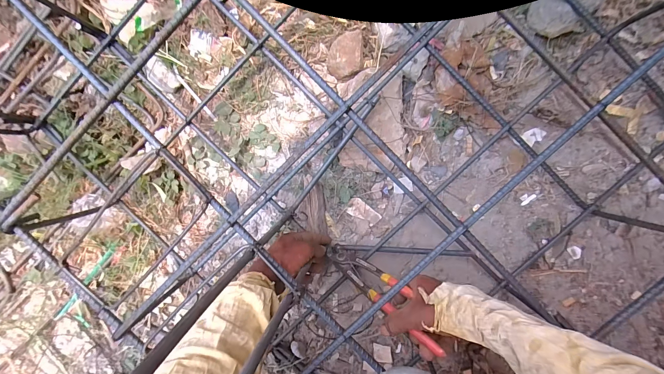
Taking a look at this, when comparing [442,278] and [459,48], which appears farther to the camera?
[442,278]

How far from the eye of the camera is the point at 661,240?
1.575ft

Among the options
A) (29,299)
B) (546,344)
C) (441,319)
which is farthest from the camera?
(29,299)

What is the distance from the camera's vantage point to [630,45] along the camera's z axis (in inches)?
19.57

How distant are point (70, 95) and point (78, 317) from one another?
0.42 metres

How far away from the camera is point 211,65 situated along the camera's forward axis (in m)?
0.55

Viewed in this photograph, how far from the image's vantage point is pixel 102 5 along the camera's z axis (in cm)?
52.8

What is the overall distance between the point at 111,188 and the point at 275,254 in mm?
390

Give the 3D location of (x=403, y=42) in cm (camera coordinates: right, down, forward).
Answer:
(12.7, -25.6, 53.2)

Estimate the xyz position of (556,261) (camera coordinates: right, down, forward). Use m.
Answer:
(0.386, 0.127, 0.514)

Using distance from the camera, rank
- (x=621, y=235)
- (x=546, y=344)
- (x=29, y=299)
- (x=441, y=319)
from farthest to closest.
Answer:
(x=29, y=299)
(x=621, y=235)
(x=441, y=319)
(x=546, y=344)

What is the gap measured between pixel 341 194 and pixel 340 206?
24mm

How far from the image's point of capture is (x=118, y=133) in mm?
562

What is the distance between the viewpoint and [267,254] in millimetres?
347

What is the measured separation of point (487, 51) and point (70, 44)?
745mm

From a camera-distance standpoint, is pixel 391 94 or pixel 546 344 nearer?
pixel 546 344

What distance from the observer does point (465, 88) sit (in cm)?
48.7

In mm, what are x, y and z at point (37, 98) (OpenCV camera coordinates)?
(-544, -163, 553)

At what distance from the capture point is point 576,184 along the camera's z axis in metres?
0.51

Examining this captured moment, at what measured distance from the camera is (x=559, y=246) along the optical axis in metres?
0.51

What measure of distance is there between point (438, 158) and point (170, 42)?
524 millimetres

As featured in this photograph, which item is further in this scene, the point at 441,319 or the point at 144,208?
the point at 144,208

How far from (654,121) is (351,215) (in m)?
0.53
